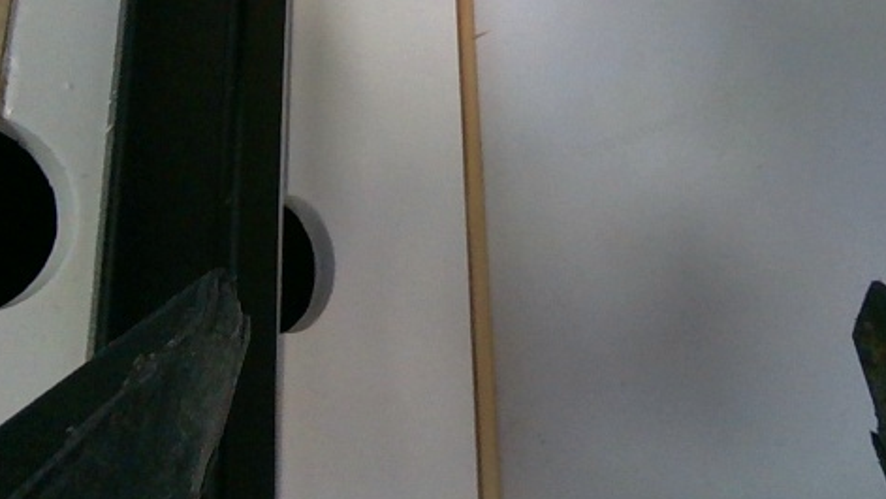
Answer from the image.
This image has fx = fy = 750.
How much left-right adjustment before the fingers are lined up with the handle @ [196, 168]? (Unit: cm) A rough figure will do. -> left: 7 cm
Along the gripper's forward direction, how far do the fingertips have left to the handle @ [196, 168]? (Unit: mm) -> 76 mm
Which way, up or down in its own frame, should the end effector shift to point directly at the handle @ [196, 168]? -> down
